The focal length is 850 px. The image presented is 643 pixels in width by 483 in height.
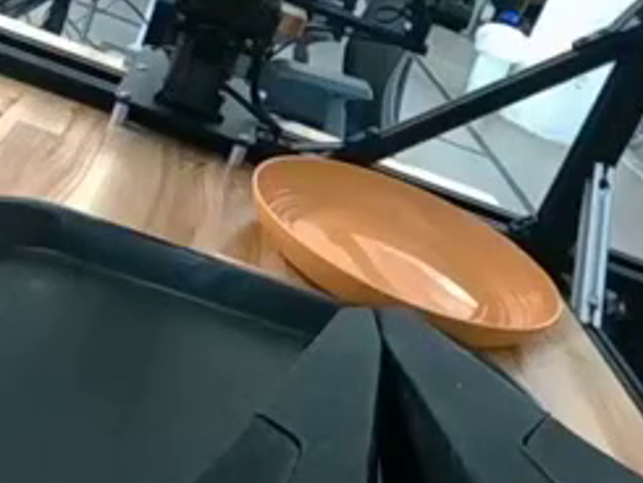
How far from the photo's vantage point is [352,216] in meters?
0.725

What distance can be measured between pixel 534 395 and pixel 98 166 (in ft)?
1.135

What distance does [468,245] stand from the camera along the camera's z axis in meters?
0.725

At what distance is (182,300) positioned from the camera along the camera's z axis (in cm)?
49.7

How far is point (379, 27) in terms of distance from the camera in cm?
194.5

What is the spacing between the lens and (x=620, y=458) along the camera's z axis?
1.726ft

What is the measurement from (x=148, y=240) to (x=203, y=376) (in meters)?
0.104

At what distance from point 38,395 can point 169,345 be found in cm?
8.7

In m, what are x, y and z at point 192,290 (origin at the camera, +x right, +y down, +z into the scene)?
(-0.077, 0.028, 0.504)

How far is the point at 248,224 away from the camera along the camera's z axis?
63.5 cm

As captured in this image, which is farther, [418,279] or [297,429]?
[418,279]

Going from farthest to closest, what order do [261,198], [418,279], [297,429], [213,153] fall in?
[213,153]
[418,279]
[261,198]
[297,429]

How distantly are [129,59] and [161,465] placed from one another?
55.5 centimetres

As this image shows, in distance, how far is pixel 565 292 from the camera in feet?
2.553

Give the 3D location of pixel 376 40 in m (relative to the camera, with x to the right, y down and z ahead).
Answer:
(0.126, -0.470, 1.969)

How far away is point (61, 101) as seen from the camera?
71.4 centimetres

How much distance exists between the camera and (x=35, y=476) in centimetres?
33.2

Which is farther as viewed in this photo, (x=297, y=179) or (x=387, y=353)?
(x=297, y=179)

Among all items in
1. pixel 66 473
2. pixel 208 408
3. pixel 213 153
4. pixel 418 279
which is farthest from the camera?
pixel 213 153

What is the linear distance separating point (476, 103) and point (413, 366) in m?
0.697

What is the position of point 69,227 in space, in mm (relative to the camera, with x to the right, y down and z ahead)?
(-146, -9, 488)

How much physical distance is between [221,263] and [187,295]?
2.8 cm
